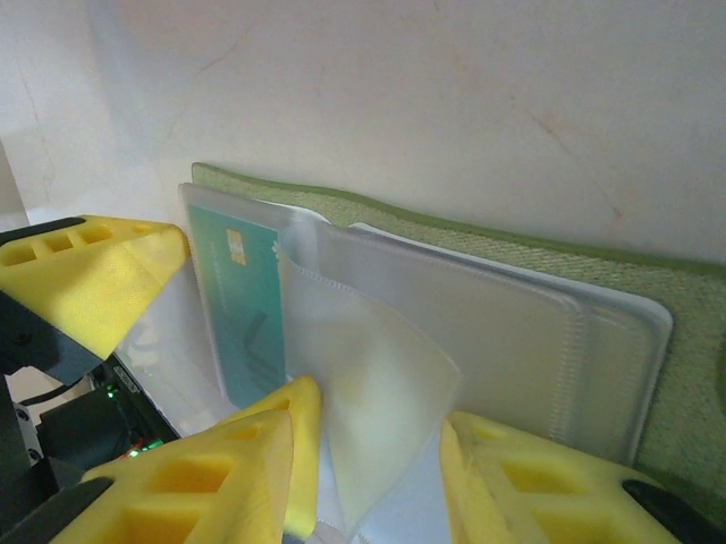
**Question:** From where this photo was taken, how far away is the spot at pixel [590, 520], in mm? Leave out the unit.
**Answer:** 59

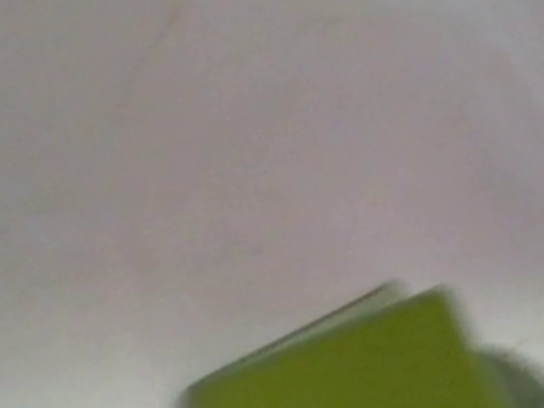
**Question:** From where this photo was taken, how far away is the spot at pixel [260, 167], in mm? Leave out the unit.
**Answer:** 250

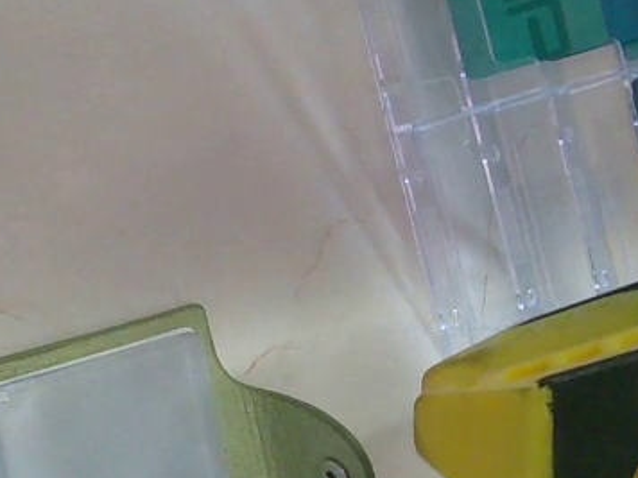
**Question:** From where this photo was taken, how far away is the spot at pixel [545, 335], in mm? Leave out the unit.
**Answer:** 187

